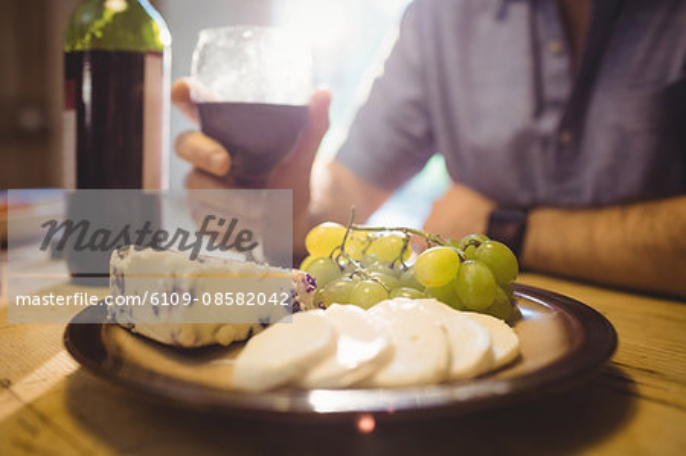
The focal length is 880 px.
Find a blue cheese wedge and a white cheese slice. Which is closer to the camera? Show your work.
Blue cheese wedge: at (189, 289), depth ≈ 46.3 cm
White cheese slice: at (284, 353), depth ≈ 40.4 cm
Compare the depths: 40.4 < 46.3
Closer: white cheese slice
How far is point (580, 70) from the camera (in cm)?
87.5
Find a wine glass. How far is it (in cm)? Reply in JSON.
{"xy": [252, 95], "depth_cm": 65.8}
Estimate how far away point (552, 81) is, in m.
0.905
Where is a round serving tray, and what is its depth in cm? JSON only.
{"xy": [206, 371], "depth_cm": 42.9}
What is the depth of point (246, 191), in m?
0.764
